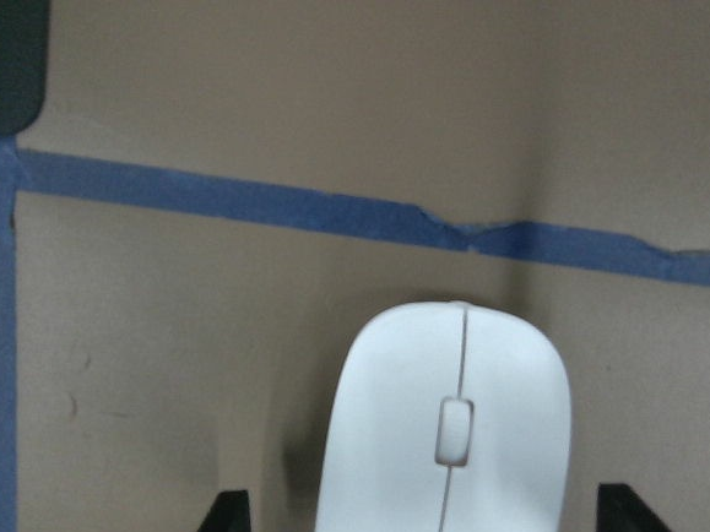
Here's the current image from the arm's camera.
How would the gripper need to translate, in its own coordinates, for its tips to touch the mouse in mm?
right by 5 millimetres, up by 29 millimetres, back by 29 millimetres
